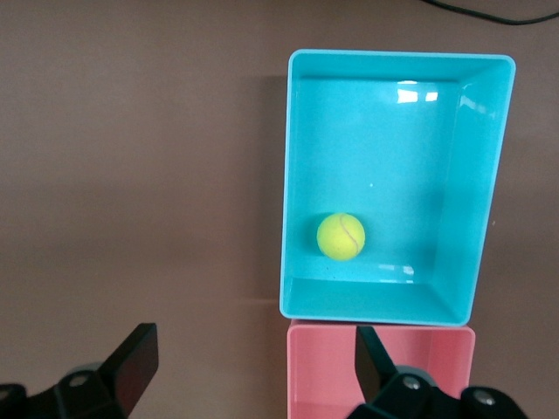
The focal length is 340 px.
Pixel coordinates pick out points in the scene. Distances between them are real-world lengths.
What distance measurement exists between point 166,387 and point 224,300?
0.660ft

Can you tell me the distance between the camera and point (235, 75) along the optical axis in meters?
0.464

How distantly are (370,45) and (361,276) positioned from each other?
330 mm

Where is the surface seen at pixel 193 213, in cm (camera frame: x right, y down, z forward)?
(-13.4, 0.4, 51.2)

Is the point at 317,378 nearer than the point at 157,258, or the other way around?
the point at 157,258

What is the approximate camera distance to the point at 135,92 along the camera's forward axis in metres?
0.475

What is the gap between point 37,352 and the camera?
0.581m

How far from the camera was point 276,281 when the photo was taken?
1.743ft

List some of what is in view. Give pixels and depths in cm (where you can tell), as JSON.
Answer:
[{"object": "tennis ball", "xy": [340, 236], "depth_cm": 44.4}, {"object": "pink bin", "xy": [323, 367], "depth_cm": 56.1}, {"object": "blue bin", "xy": [290, 175]}]

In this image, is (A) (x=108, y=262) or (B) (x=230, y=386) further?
(B) (x=230, y=386)

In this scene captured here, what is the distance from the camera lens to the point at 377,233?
50.6 centimetres

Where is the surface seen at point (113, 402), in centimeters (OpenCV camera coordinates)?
(-4.6, 5.3, 9.2)

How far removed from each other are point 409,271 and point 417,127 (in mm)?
216

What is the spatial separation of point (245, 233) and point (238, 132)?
0.151 meters

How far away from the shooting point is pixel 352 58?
37.6 cm

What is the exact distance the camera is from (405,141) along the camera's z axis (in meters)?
0.474

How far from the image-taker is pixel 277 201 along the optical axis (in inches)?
19.77

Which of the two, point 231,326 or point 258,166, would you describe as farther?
point 231,326
